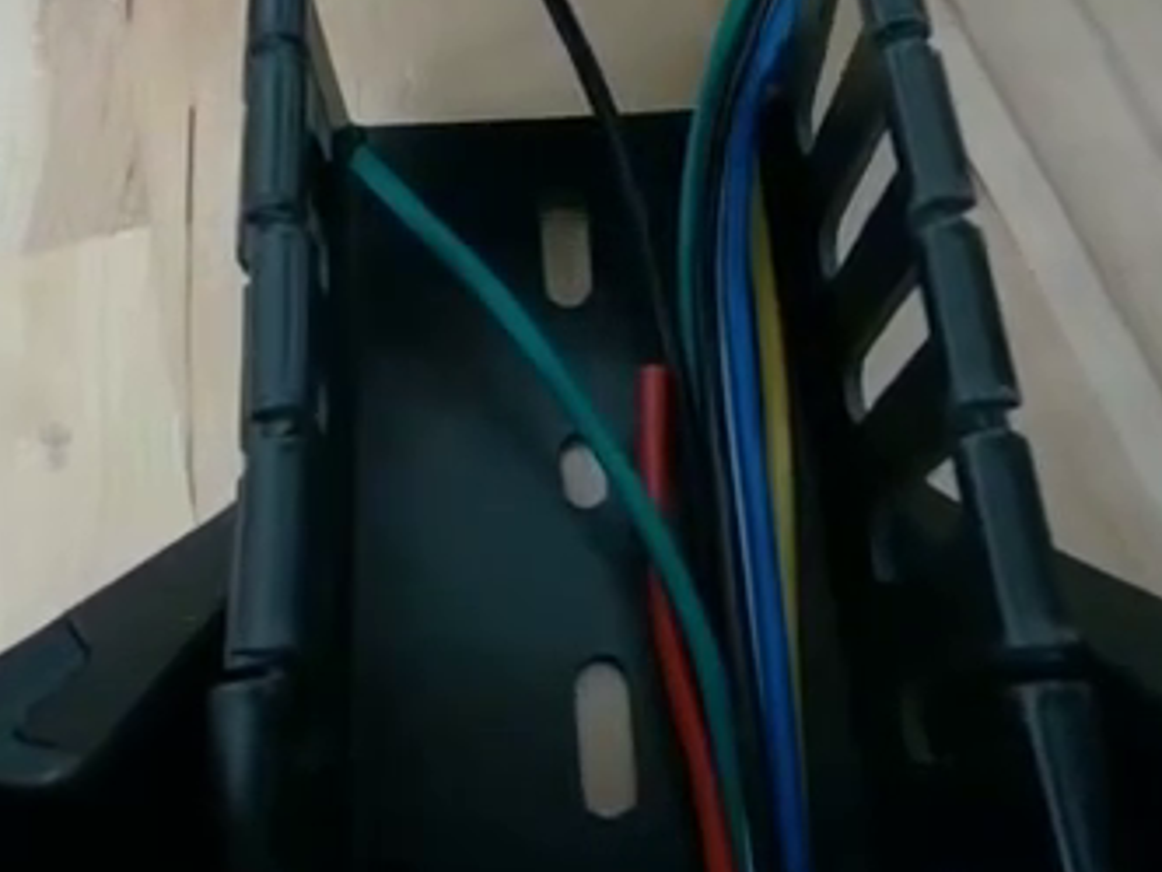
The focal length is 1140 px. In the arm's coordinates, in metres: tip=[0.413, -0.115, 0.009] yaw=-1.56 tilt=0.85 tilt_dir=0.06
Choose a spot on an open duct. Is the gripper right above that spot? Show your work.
Open duct: pixel (446, 702)
Spot straight below the gripper: (594, 523)
Error right in the picture ≈ -0.014 m
Error up in the picture ≈ -0.017 m
Picture right, in the arm's axes = (cos(yaw), sin(yaw)) = (cos(-1.56), sin(-1.56)) = (0.011, -1.000)
Picture up, in the arm's axes = (-sin(yaw), cos(yaw)) = (1.000, 0.011)
Move = error right · picture right + error up · picture up = -0.014 · (0.011, -1.000) + (-0.017) · (1.000, 0.011) = (-0.017, 0.014) m
Target = tip + move = (0.413, -0.115) + (-0.017, 0.014) = (0.396, -0.101) m
Length of the move = √((-0.017)² + 0.014²) = 0.022 m
Lined up (within 0.02 m)? 0.022 ≥ 0.02, so no
